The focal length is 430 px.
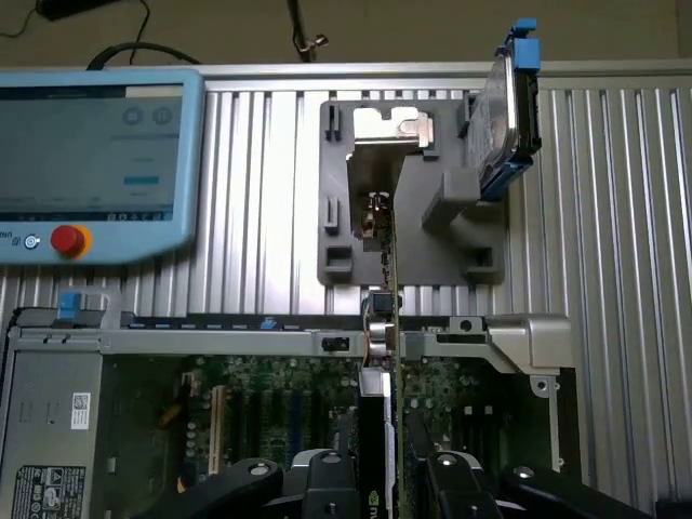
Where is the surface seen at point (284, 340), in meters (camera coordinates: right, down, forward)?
(-0.043, 0.054, 0.305)

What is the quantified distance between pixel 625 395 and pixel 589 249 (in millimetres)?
162

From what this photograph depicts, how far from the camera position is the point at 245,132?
51.0 cm

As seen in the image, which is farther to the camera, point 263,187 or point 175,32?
point 175,32

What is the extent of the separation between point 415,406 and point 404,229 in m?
0.189

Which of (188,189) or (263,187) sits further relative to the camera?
(263,187)

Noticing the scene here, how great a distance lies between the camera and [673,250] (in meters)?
0.471

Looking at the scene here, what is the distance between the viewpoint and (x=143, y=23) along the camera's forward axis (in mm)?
1481

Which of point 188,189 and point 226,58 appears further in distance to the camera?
point 226,58

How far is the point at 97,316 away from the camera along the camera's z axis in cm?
34.7

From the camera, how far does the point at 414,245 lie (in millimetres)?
477

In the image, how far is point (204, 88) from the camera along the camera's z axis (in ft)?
1.716

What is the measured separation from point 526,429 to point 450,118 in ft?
1.123

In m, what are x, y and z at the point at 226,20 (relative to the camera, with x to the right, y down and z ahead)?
(-0.418, -0.862, 1.485)

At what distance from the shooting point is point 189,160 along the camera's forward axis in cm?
47.1

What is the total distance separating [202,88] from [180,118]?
0.047 metres

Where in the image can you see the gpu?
(383, 320)

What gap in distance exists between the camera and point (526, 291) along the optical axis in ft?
1.546
